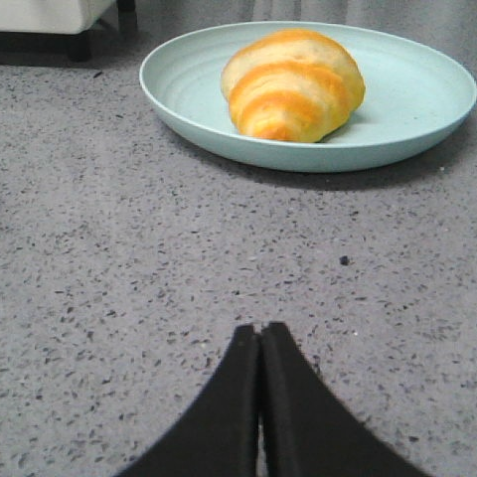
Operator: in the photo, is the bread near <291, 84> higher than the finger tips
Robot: Yes.
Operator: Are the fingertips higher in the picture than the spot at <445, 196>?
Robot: No.
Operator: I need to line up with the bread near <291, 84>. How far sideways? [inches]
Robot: 0.6 inches to the right, approximately.
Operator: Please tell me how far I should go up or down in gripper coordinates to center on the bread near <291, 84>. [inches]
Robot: Shift 2.0 inches up.
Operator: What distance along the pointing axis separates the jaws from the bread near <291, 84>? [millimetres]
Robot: Approximately 167 millimetres.
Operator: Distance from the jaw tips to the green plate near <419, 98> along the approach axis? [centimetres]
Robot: The green plate near <419, 98> is 23.8 centimetres ahead.
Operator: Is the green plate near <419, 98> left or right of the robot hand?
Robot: Right, I think.
